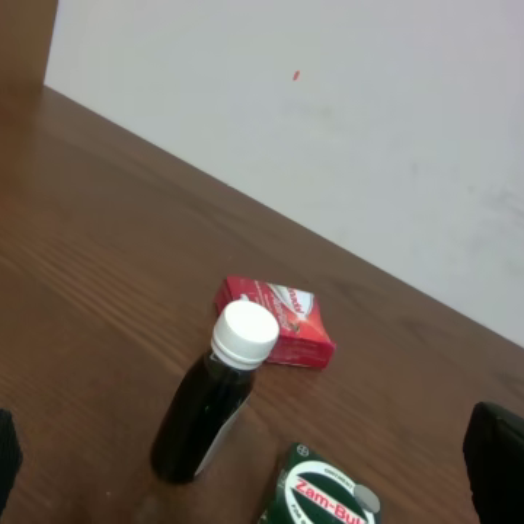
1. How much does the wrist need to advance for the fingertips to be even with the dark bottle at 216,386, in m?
0.108 meters.
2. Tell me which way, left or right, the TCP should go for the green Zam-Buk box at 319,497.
Right.
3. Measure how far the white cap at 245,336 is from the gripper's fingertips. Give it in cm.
12.2 centimeters.
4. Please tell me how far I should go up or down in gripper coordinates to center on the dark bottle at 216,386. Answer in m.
0.082 meters down.
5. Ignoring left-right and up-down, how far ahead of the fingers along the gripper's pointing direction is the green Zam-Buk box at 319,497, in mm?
108 millimeters.
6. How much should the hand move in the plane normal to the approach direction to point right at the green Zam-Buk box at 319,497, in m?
0.050 meters right and 0.161 meters down.
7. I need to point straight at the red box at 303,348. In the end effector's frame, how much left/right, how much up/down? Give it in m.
0.058 meters right and 0.154 meters down.
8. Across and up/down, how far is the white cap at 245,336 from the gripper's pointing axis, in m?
0.007 meters right and 0.053 meters down.
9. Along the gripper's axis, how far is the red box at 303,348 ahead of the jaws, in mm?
238 millimeters.
